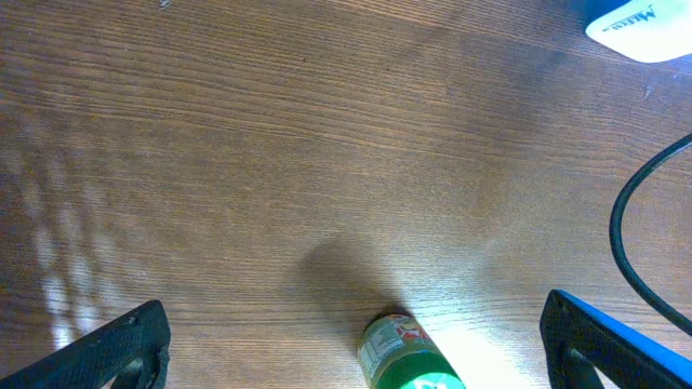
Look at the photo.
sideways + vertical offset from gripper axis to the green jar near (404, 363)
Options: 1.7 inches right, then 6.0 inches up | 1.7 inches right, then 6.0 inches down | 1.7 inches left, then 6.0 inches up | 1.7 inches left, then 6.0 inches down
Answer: 1.7 inches right, then 6.0 inches down
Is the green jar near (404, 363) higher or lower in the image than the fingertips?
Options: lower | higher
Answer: lower
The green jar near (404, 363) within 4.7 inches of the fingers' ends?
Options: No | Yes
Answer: No
